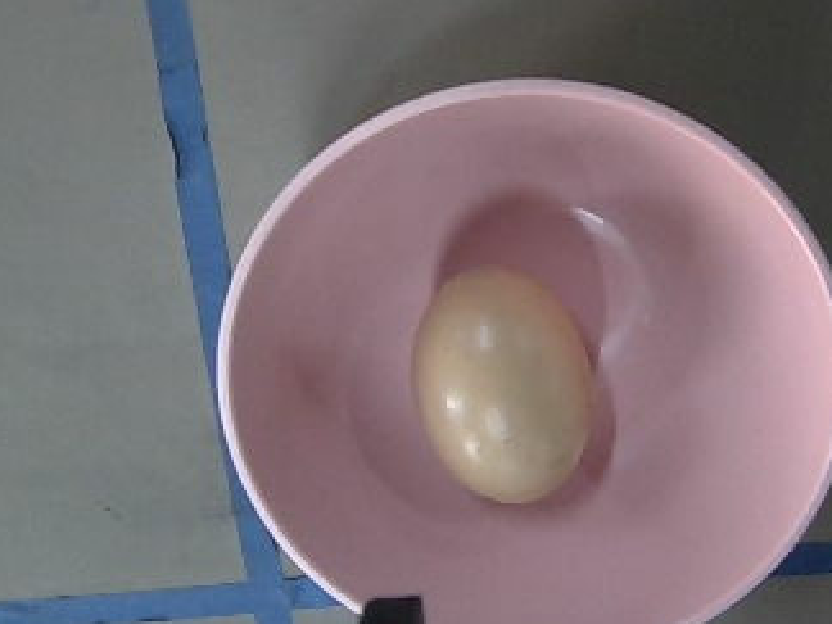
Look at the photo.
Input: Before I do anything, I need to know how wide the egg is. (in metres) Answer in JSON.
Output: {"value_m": 0.042}
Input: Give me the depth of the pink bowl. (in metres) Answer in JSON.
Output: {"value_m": 0.291}
